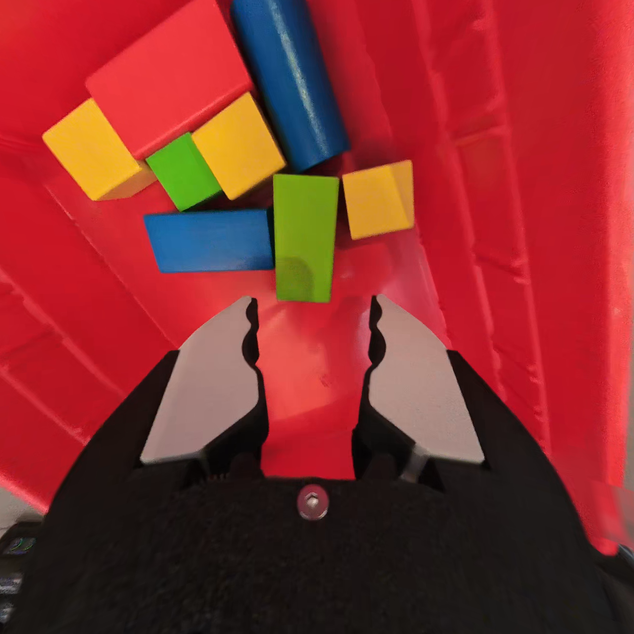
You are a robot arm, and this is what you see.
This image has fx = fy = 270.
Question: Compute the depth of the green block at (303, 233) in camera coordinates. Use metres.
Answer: 0.129 metres.

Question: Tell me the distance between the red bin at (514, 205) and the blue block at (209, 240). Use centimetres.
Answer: 12.4 centimetres.

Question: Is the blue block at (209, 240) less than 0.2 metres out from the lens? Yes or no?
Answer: Yes.

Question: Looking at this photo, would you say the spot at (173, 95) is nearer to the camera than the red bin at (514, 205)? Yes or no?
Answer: No.

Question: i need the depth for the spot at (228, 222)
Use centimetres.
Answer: 12.8 centimetres.

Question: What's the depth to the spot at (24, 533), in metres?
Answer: 0.349 metres.

